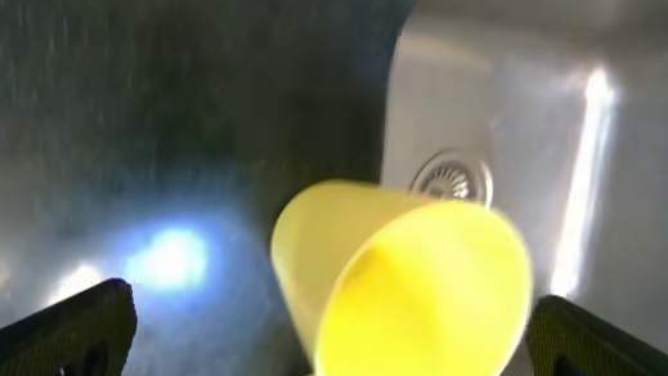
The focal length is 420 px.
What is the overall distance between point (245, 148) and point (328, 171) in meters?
0.04

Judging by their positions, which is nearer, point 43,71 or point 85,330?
point 85,330

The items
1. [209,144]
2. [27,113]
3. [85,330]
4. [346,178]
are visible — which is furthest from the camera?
[346,178]

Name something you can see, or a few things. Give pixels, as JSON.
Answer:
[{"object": "yellow cup", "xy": [403, 295]}]

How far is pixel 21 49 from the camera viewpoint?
0.429 feet

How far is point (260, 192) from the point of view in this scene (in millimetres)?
178

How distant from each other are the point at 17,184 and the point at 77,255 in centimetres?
3.2

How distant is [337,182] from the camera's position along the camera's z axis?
0.611 ft

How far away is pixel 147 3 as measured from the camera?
0.14m

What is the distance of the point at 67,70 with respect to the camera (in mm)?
138

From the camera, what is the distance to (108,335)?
0.09 meters

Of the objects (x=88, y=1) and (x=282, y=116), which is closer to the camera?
(x=88, y=1)

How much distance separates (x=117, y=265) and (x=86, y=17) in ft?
0.30

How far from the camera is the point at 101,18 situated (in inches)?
5.48

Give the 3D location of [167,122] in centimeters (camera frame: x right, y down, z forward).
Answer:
(-6.4, -2.5, 15.7)

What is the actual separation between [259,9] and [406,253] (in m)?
0.11

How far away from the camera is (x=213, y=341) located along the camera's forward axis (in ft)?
0.60

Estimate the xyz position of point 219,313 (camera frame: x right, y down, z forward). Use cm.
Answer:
(-5.0, 5.5, 18.0)
